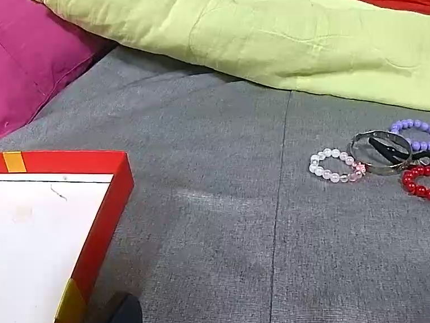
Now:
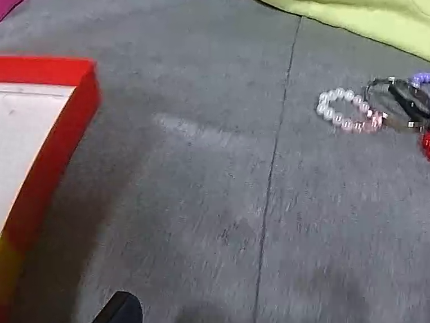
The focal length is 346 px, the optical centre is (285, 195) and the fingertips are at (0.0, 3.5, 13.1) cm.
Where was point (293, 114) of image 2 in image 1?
[290, 177]
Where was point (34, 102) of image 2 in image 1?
[79, 188]
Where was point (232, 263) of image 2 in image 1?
[248, 295]
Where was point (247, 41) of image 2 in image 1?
[246, 120]
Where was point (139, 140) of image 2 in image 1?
[167, 213]
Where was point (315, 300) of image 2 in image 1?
[316, 312]
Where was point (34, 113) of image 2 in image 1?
[79, 197]
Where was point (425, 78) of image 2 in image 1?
[404, 124]
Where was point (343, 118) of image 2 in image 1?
[331, 172]
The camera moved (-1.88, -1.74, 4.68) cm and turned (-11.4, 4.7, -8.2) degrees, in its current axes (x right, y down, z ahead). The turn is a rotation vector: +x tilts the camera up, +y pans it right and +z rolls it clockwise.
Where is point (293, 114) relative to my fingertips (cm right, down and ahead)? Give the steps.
Match in image 1: (290, 177)
Lens distortion: small
With the camera's turn undone = (290, 177) rotated by (11.4, -4.7, 8.2) degrees = (269, 105)
Shift in x = 269 - 293 = -24 px
Pixels from centre = 269 - 285 = -16 px
Depth = (focal length × move right - pixels from centre × move ahead) / shift = (346 × (-1.88) - (-16) × 4.68) / (-24) = (-650.48 - (-74.88)) / (-24) = -575.6 / (-24) = 24.0 cm
Right of the camera = (x - centre x) × depth / focal length = (293 - 285) × 24.0 / 346 = 0.6 cm
Down from the camera = (y - centre y) × depth / focal length = (114 - 195) × 24.0 / 346 = -5.6 cm
Offset = (right, down, depth) - fingertips = (0.6, -5.6, 24.0) - (0.0, 3.5, 13.1) = (0.6, -9.1, 10.9) cm
Between the fingers? no
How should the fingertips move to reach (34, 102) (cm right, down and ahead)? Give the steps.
Match in image 1: (79, 188)
Lens distortion: too large to triangulate
Depth by eye ≈ 17.5 cm
Right of the camera ≈ -16.3 cm
Down from the camera ≈ -6.1 cm
Offset = (right, down, depth) - fingertips = (-16.3, -6.1, 17.5) - (0.0, 3.5, 13.1) = (-16.3, -9.6, 4.4) cm
Between the fingers? no
